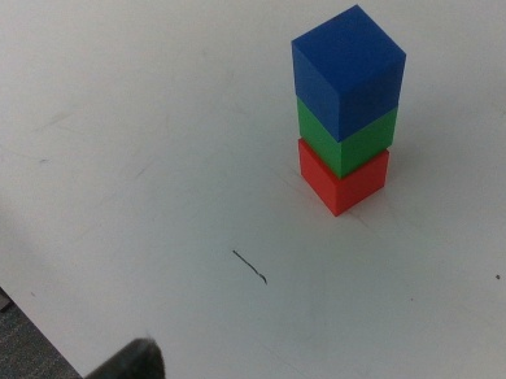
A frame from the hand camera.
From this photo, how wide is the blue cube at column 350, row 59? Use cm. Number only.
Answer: 6.8
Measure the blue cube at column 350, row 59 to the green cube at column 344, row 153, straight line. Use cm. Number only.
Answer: 6.7
